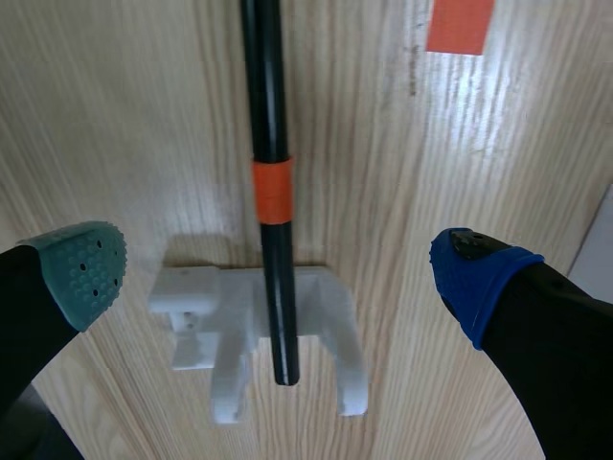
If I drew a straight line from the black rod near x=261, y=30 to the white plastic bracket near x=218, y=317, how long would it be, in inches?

4.2 inches

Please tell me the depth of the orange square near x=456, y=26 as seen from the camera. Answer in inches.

4.7 inches

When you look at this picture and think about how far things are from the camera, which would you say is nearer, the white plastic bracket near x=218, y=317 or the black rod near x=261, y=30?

the black rod

